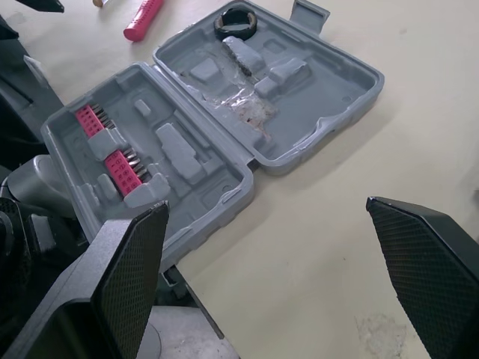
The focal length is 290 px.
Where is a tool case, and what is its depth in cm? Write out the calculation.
Pixel: (223, 108)
Edges: (77, 216), (317, 36)
Size in pixels = sqrt((317 - 77)^2 + (216 - 36)^2) = 300 px
Physical size ≈ 25.0 cm
Distance from the camera = focal length * physical size / size in pixels = 290 * 25.0 / 300 = 24.2 cm
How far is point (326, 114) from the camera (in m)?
0.234
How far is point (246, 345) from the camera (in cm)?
17.2
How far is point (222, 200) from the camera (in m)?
0.194
